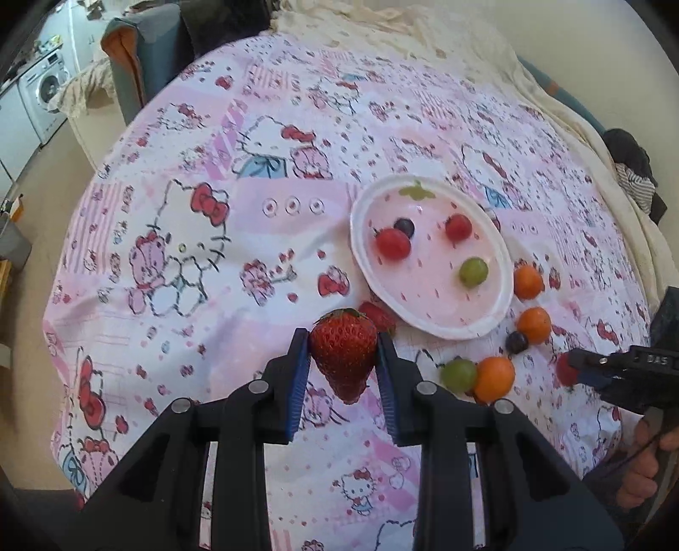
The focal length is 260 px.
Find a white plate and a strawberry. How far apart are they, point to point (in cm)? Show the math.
White plate: at (361, 254), depth ≈ 22.8 cm
Strawberry: at (343, 354), depth ≈ 10.7 cm
Offset in the image plane ≈ 5.3 cm
Depth offset = 22.8 - 10.7 = 12.1 cm
Distance = √(offset in the image plane² + depth offset²) = √(5.3² + 12.1²) = 13.2 cm
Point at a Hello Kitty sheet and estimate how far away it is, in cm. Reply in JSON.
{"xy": [203, 237], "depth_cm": 21.0}
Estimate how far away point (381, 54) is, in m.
0.600
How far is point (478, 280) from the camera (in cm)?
25.0
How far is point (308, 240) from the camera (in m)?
0.239
